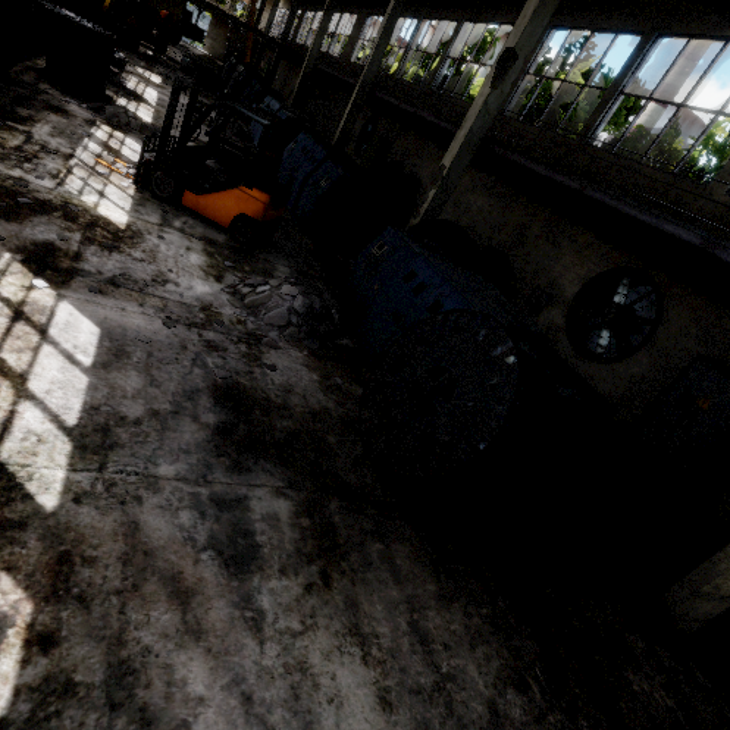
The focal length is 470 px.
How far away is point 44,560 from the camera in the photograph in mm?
3148

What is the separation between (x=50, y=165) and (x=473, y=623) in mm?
10039

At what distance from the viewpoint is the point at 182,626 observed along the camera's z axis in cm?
324

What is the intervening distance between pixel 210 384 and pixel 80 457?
71.2 inches

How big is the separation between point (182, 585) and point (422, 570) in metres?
2.34

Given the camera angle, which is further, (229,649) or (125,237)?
(125,237)

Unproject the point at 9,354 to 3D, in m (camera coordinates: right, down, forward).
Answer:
(-3.48, -0.10, 4.43)

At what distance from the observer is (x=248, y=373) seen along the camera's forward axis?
6.06m

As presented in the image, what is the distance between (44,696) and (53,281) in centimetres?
475

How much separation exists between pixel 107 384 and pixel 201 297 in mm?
2673

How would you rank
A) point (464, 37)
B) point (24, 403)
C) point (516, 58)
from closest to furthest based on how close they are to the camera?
point (24, 403) < point (516, 58) < point (464, 37)

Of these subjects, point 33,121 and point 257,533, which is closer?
point 257,533

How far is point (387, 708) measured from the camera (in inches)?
137

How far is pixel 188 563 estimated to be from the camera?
11.9 feet

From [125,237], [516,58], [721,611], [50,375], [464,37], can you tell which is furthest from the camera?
[464,37]

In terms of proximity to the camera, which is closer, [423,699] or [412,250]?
[423,699]

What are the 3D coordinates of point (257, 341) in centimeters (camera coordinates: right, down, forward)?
(-160, -34, 682)

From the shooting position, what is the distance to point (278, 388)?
6107 millimetres

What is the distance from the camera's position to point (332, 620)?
383cm

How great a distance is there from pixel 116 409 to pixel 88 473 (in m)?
0.86

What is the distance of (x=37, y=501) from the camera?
11.3ft

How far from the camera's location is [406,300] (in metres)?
7.52

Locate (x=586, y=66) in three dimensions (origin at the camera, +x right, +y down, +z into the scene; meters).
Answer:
(10.45, -14.17, 22.78)
